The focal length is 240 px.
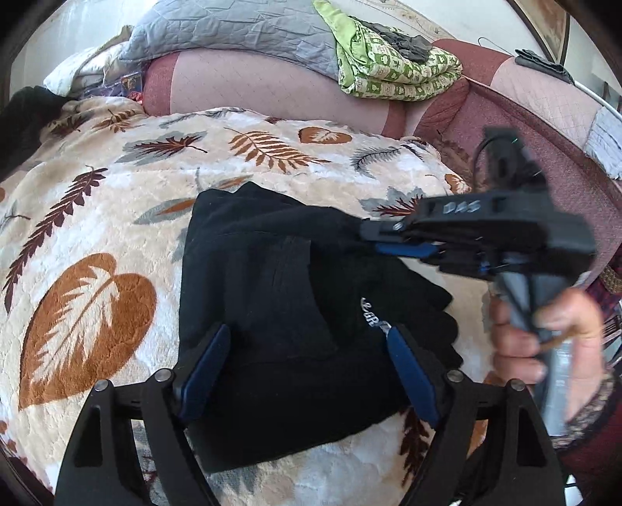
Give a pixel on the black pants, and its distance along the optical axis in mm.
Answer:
[280, 311], 125 mm

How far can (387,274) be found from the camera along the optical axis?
6.72 inches

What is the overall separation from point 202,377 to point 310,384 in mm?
54

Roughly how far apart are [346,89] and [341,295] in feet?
1.917

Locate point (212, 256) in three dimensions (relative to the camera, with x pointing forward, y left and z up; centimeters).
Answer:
(13.7, 5.9, 0.3)

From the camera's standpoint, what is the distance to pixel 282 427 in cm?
9.8

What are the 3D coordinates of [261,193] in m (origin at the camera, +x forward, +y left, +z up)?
(0.220, 0.046, 0.064)

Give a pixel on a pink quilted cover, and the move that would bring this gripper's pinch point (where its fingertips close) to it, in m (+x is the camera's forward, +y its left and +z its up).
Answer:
(248, 85), offset (0.334, 0.151, 0.471)

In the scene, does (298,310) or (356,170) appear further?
(356,170)

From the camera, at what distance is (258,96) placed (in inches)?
19.29

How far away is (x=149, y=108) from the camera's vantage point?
1.360ft

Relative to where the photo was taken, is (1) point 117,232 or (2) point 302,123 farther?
(2) point 302,123

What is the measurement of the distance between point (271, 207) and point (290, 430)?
15.9 centimetres

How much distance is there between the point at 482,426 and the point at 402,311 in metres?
0.154

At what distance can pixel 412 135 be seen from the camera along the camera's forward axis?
2.255 ft

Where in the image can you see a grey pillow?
(233,35)

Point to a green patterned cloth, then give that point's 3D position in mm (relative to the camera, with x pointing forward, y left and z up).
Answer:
(388, 65), at (415, -194, 477)

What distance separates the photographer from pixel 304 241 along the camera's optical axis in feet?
0.504

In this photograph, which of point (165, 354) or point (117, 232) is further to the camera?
point (117, 232)

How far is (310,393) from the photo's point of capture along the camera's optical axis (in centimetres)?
10.5

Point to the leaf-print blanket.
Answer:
[97, 217]

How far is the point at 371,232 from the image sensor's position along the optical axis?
0.587 feet
